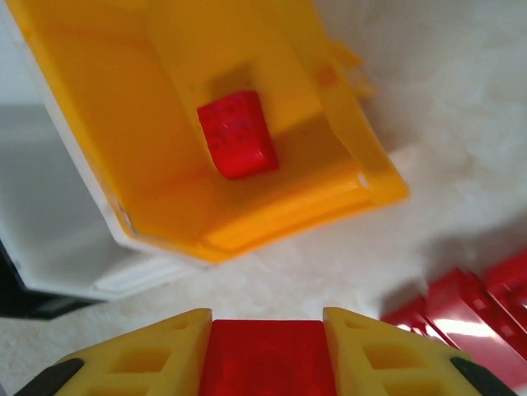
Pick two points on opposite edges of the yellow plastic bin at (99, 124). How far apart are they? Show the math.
Physical size ≈ 14.7 cm
Opposite edges: (67, 147), (348, 49)
Size in the image = √((348 - 67)² + (147 - 49)²) = 298 px
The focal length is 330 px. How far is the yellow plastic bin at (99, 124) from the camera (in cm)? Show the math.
Distance from the camera = focal length · physical size / size in the image = 330 · 14.7 / 298 = 16.3 cm
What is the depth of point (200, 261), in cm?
19.1
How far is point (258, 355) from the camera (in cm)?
7.7
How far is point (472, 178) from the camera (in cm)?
15.7
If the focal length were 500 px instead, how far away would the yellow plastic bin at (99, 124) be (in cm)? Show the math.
Distance from the camera = focal length · physical size / size in the image = 500 · 14.7 / 298 = 24.7 cm
